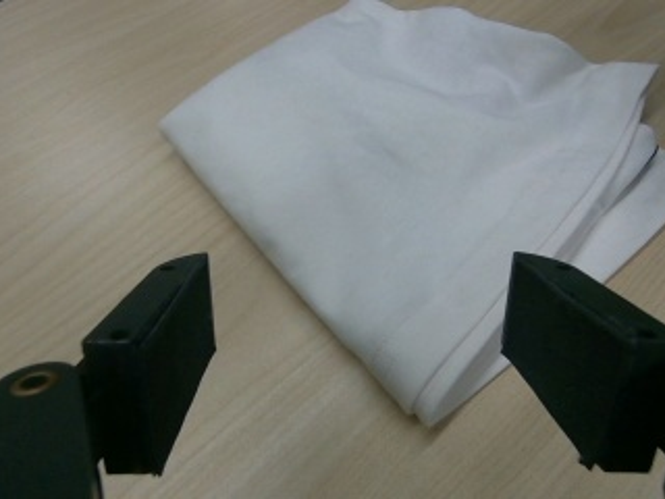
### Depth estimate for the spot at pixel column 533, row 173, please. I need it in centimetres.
~19.0 cm.

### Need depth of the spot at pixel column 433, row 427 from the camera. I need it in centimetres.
~15.8 cm.

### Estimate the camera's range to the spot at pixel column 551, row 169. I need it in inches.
~7.5 in.

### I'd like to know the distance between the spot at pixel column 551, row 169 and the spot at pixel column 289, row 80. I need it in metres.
~0.126 m.

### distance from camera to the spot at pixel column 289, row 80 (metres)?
~0.218 m.

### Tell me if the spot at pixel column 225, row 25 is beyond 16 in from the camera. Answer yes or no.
No.

